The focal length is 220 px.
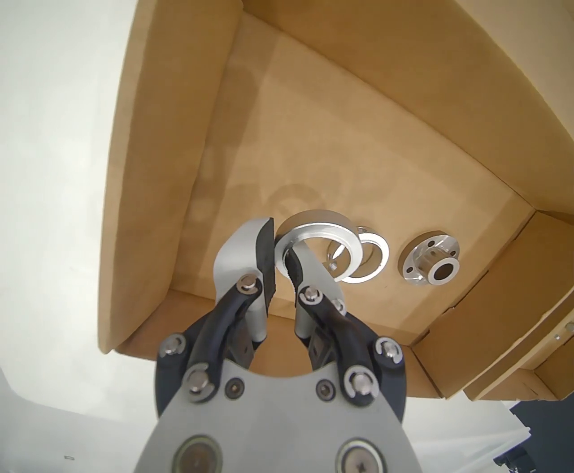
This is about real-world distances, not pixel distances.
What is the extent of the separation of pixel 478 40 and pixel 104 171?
216 millimetres

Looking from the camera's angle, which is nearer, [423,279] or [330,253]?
[330,253]

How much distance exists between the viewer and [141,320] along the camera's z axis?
14.7 cm

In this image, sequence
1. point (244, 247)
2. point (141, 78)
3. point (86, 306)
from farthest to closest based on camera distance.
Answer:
point (86, 306) > point (244, 247) > point (141, 78)

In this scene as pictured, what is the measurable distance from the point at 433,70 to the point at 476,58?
21 millimetres

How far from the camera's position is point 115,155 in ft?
0.25

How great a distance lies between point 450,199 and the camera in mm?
175

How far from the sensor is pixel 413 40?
0.09m

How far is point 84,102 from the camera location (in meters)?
0.12

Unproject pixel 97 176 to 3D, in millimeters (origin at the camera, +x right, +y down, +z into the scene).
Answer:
(-127, -44, 142)

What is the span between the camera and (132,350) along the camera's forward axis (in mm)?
137

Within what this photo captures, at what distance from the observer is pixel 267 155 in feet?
0.47

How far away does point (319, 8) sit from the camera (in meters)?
0.10

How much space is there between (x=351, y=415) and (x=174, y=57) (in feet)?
0.42

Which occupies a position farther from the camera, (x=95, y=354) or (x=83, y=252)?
(x=95, y=354)

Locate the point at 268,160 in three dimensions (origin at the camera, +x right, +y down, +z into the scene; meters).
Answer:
(-0.008, -0.054, 0.146)

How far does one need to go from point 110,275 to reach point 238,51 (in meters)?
0.14
